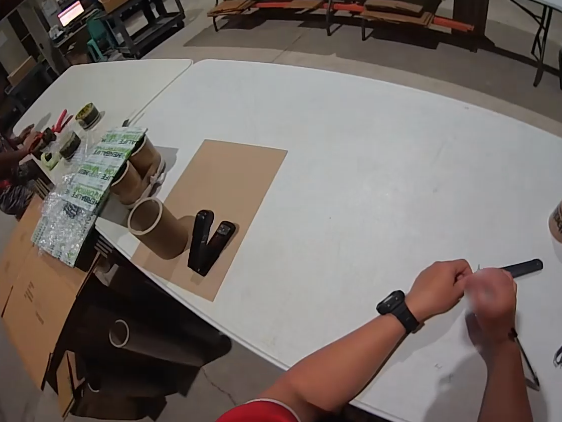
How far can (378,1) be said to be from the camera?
2.01m

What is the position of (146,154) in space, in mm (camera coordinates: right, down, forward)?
(-345, -140, 721)

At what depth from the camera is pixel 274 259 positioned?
1.863 feet

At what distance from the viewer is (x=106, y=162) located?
0.69m

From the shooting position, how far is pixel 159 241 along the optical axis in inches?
22.79

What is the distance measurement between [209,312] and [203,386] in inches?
37.34

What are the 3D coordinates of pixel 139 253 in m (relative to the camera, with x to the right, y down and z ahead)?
(-0.335, 0.100, 0.667)

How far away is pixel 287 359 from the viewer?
1.489 feet

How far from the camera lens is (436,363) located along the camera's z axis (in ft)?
1.28

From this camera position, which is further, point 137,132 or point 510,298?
point 137,132

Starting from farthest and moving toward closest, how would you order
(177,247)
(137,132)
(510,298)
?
1. (137,132)
2. (177,247)
3. (510,298)

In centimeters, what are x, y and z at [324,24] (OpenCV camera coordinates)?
(38.5, -184.2, 261.9)

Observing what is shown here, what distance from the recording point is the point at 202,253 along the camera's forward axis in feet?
1.87

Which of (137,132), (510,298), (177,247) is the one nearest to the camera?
(510,298)

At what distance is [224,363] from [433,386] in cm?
105.1

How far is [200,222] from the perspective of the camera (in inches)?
21.90

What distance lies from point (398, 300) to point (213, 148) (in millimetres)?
597

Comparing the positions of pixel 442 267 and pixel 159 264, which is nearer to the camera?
pixel 442 267

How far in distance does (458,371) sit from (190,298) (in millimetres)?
497

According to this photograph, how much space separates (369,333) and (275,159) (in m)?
0.44

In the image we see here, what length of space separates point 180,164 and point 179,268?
1.001 feet

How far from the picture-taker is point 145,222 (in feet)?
1.91
